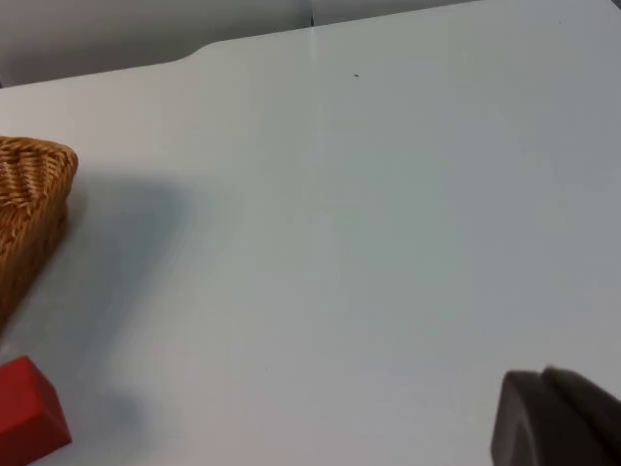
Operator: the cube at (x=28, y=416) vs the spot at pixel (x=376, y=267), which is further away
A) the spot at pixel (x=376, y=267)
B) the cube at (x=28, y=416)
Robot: A
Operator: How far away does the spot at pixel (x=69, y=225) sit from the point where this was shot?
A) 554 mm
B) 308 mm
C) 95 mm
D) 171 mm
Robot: A
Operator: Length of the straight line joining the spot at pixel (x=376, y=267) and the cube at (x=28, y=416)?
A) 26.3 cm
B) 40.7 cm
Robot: A
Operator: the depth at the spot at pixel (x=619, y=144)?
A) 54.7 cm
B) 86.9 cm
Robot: A
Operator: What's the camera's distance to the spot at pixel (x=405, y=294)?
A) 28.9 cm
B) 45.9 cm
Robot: B
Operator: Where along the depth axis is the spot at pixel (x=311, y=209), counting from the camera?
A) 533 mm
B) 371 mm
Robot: A
